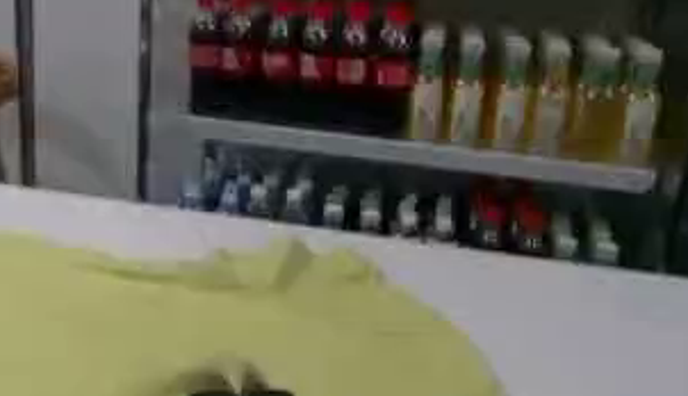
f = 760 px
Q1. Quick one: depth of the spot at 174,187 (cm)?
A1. 163.7

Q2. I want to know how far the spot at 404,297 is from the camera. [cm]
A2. 61.3

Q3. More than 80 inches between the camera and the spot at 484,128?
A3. No

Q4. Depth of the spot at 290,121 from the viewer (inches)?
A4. 58.1

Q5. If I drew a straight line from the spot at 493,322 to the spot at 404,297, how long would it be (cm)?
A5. 7.0

